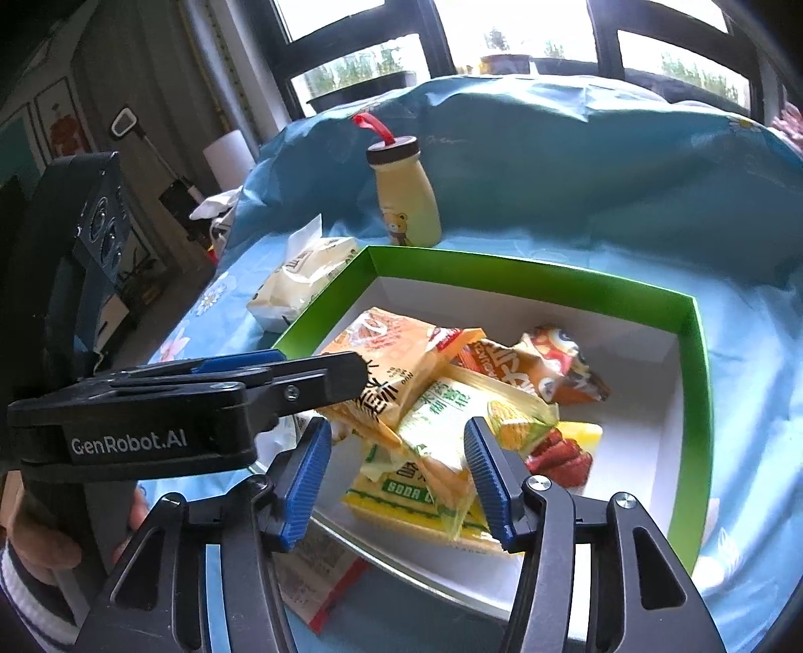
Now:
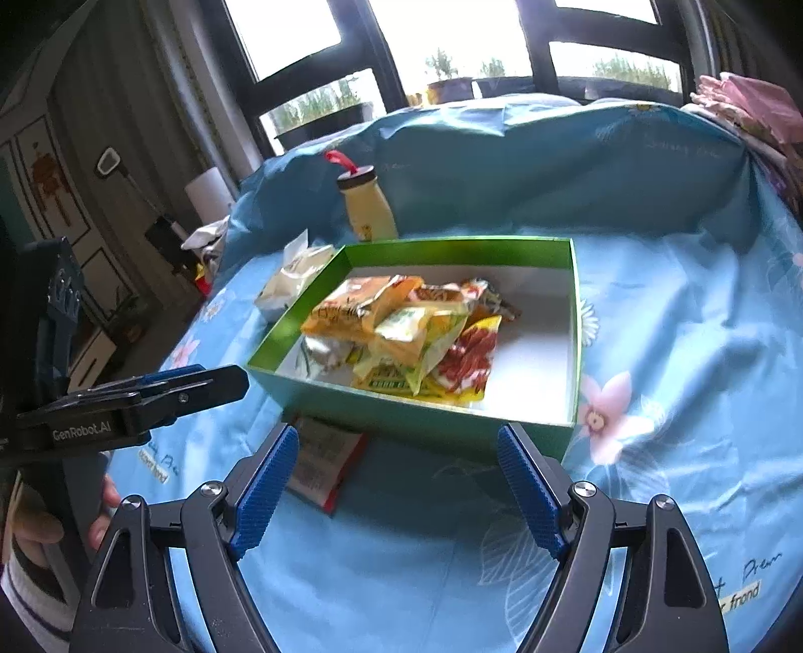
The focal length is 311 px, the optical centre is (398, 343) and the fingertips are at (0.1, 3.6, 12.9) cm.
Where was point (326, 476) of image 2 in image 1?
[314, 593]
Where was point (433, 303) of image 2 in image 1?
[500, 383]
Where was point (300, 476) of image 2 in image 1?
[282, 581]
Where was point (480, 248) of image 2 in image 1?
[561, 282]
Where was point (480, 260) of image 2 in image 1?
[559, 299]
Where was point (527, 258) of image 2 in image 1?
[627, 309]
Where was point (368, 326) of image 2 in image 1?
[391, 426]
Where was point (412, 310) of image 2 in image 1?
[465, 392]
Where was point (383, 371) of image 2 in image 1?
[405, 471]
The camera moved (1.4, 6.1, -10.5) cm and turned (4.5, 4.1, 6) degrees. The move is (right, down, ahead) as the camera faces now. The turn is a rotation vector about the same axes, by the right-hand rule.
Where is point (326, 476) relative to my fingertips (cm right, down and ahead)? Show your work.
Same point in image 1: (314, 593)
Lens distortion: too large to triangulate
Estimated depth ~ 22.9 cm
Right of the camera ~ -5.8 cm
Down from the camera ~ 10.7 cm
Offset = (right, down, depth) - fingertips = (-5.8, 10.7, 22.9) - (0.1, 3.6, 12.9) = (-5.9, 7.1, 10.0) cm
Between the fingers? no
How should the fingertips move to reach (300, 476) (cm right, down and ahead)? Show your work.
Same point in image 1: (282, 581)
Lens distortion: too large to triangulate
Estimated depth ~ 23.4 cm
Right of the camera ~ -8.2 cm
Down from the camera ~ 11.1 cm
Offset = (right, down, depth) - fingertips = (-8.2, 11.1, 23.4) - (0.1, 3.6, 12.9) = (-8.3, 7.5, 10.5) cm
Between the fingers? no
